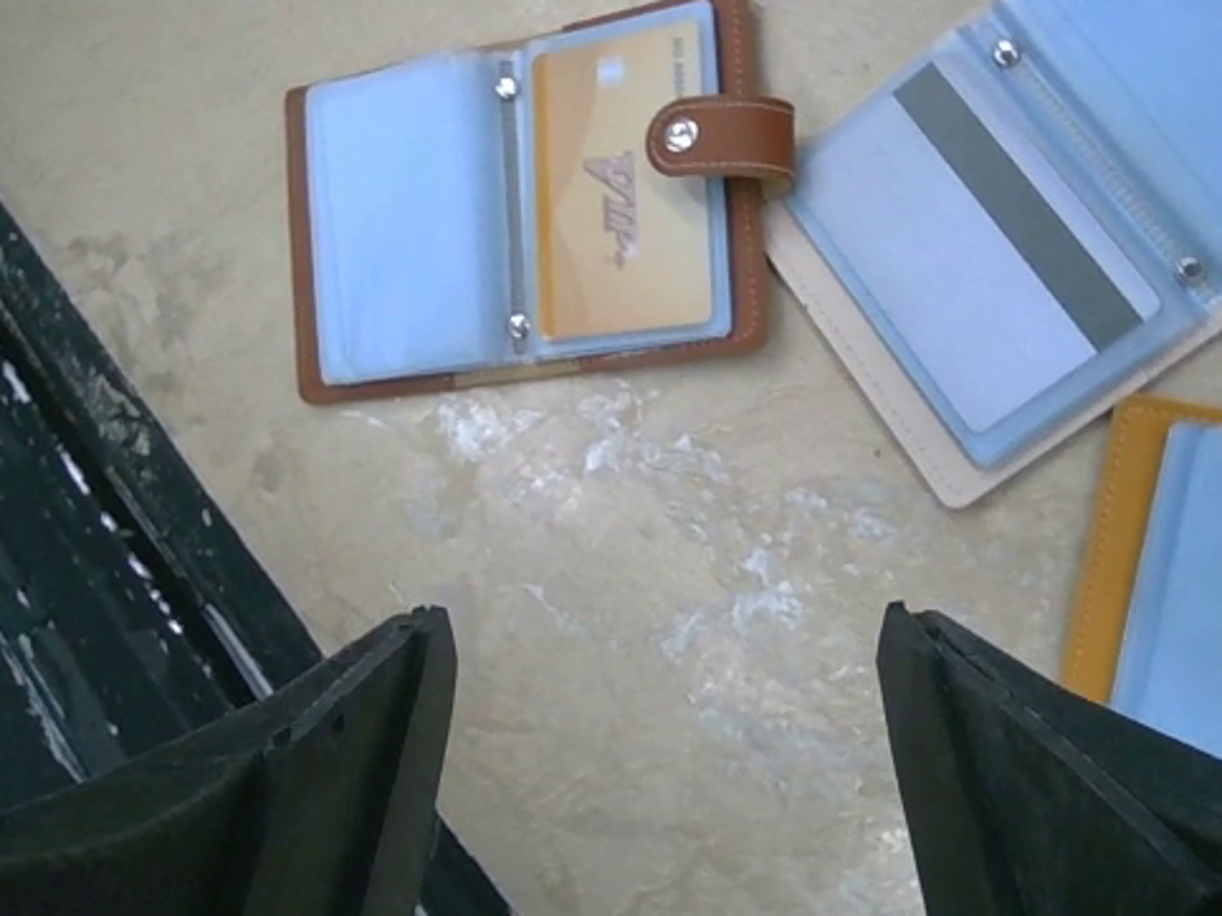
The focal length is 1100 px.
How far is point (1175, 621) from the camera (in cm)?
25.4
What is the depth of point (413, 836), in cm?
12.2
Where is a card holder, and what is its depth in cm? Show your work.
Position in the image: (428, 244)
Opposite edges: (520, 42), (562, 373)
Size in the image = √((562 - 520)² + (373 - 42)²) = 334 px
True size ≈ 10.3 cm
Depth = focal length × true size / size in the image = 1100 × 10.3 / 334 = 33.9 cm
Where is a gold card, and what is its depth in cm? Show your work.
Position in the image: (621, 218)
Opposite edges: (619, 36), (629, 332)
Size in the image = √((629 - 619)² + (332 - 36)²) = 296 px
True size ≈ 8.5 cm
Depth = focal length × true size / size in the image = 1100 × 8.5 / 296 = 31.6 cm
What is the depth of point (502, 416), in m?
0.331
